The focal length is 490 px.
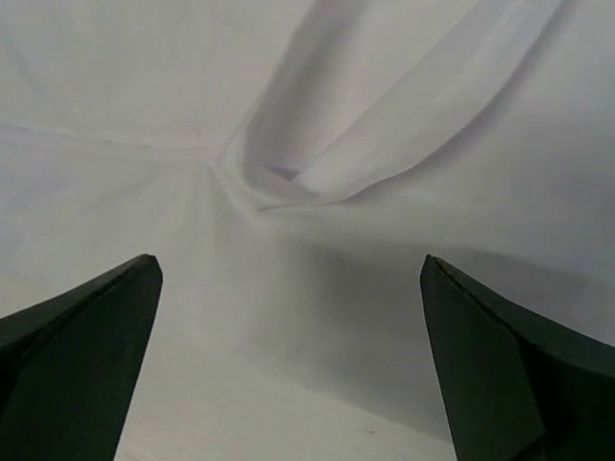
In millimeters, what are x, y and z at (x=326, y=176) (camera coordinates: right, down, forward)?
(8, -24, 214)

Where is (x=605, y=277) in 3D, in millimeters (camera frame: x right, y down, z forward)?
(108, 17, 175)

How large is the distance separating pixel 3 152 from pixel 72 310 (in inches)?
10.39

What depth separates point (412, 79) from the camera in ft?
0.62

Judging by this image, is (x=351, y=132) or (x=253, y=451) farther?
(x=253, y=451)

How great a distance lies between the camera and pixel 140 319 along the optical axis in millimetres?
133

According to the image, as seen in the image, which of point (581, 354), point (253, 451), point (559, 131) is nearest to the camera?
point (581, 354)

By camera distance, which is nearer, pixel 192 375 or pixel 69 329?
pixel 69 329

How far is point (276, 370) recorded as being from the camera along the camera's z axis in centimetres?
25.0

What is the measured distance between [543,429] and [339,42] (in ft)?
0.54

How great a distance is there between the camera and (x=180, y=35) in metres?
0.23

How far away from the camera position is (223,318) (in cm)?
25.7

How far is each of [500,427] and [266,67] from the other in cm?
17.3

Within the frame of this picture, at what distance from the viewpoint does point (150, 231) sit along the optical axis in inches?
10.47

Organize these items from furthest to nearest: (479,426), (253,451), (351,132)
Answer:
(253,451)
(351,132)
(479,426)

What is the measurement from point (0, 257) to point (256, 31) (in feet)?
0.81

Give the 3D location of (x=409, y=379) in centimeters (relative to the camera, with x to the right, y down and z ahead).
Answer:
(4.5, 6.6, 21.9)

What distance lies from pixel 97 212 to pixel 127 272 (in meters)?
0.17

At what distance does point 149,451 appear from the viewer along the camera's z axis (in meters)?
0.31

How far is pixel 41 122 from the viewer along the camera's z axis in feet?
0.93

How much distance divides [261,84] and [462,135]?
0.298 feet

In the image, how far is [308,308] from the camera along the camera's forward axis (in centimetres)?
23.3
